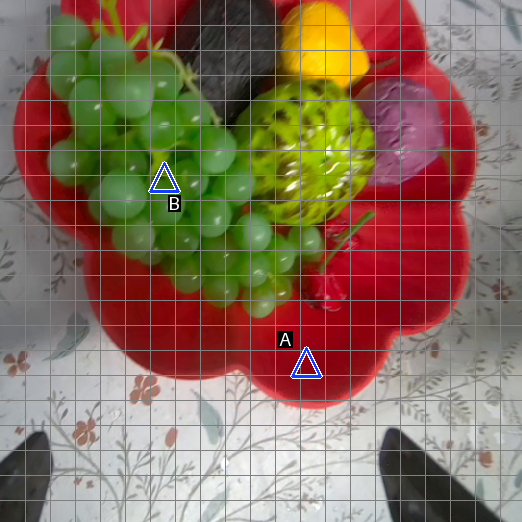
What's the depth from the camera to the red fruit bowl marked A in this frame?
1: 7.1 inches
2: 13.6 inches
1

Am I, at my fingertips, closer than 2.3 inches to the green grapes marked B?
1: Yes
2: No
2

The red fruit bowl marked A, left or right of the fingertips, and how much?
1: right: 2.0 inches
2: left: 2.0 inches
1

